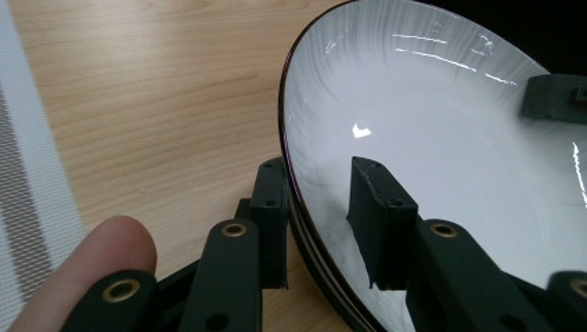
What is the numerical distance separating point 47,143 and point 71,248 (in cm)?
6.0

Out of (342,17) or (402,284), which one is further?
(342,17)

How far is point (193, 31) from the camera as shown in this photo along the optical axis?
0.787 feet

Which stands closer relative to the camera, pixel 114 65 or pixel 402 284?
pixel 402 284

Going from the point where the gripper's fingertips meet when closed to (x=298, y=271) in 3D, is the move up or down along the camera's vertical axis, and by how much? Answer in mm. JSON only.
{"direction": "down", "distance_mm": 50}

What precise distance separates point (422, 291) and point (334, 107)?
0.383ft

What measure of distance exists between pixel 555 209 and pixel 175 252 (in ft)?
0.694

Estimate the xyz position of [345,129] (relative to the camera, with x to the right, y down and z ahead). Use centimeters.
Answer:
(2.8, -2.0, 16.5)

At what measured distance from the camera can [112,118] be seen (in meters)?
0.174

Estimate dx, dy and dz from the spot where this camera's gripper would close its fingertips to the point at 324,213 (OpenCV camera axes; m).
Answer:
(0.003, 0.011, 0.004)

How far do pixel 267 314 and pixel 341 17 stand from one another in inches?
6.41

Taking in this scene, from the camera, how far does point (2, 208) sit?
13.2cm

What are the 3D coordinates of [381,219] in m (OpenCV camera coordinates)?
(0.022, 0.013, 0.075)

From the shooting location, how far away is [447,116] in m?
0.191

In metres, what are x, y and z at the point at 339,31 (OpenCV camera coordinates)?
(0.026, -0.077, 0.170)

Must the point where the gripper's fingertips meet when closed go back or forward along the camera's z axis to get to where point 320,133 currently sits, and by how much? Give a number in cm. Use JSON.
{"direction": "forward", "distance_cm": 3.8}

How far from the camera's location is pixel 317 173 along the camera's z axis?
5.25 inches

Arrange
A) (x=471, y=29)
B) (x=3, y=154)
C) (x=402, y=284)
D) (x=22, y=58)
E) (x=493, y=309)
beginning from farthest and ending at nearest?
(x=471, y=29)
(x=22, y=58)
(x=3, y=154)
(x=402, y=284)
(x=493, y=309)

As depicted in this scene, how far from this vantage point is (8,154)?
144 millimetres

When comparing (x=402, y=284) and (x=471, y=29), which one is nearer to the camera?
(x=402, y=284)

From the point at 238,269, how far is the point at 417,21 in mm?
204

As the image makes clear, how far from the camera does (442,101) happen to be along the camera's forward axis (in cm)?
19.4

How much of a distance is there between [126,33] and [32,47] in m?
0.055

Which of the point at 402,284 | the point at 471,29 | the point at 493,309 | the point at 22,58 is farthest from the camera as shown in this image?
the point at 471,29

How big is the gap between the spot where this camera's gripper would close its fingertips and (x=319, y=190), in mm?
13

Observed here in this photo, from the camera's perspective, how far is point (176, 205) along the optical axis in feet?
0.523

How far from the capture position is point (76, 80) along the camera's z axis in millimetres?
179
